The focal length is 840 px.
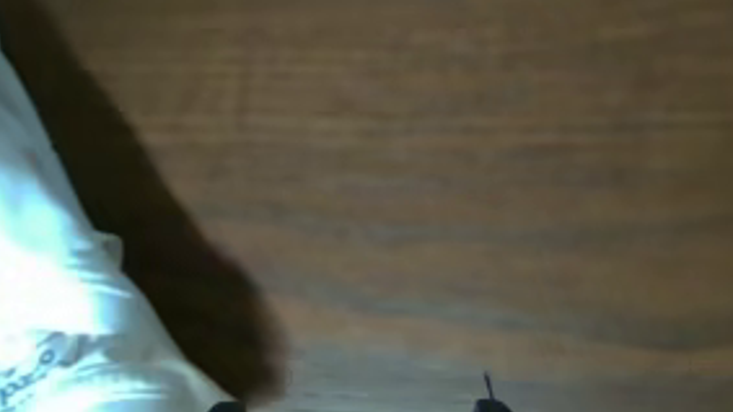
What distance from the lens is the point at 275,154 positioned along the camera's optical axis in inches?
12.05

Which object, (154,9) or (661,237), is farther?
(154,9)

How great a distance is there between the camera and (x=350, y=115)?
0.299m

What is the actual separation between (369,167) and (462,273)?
4.9cm

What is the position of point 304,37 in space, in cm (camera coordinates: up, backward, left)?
(6.2, -30.5, 2.3)

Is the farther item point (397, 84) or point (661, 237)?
point (397, 84)

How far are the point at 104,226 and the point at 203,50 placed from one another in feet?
0.254

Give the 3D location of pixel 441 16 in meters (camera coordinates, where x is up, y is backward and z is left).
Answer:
(0.066, -0.292, -0.026)

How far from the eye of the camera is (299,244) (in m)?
0.303

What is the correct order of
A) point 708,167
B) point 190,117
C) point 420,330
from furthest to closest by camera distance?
point 190,117, point 420,330, point 708,167

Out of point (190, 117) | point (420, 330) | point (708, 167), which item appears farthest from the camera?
point (190, 117)

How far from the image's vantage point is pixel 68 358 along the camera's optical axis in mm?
269

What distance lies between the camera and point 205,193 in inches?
12.31

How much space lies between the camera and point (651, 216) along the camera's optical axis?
0.894ft

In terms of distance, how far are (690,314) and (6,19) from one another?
0.923ft

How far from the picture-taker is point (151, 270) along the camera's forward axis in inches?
12.49

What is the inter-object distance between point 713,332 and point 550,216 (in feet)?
0.203

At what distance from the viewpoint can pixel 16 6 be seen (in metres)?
0.337

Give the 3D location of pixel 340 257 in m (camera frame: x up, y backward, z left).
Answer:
(-0.018, -0.299, 0.009)

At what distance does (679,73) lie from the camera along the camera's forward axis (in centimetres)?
27.1

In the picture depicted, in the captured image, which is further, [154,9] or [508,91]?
[154,9]

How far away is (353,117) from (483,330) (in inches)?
3.39

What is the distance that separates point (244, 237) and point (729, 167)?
16.6 cm
